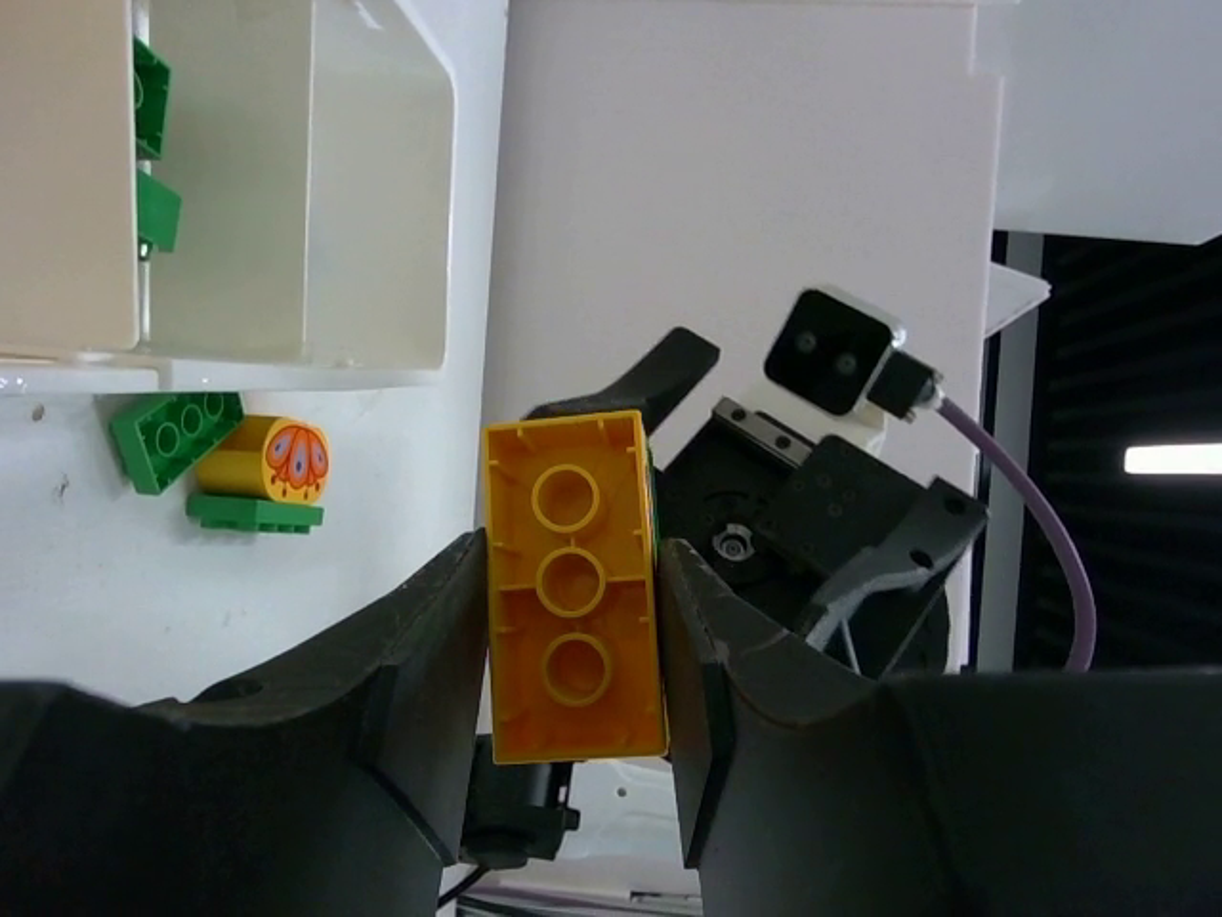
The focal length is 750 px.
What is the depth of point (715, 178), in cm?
81.4
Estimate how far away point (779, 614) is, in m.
0.246
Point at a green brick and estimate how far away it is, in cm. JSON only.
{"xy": [239, 514], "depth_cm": 31.1}
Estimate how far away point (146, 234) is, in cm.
22.6
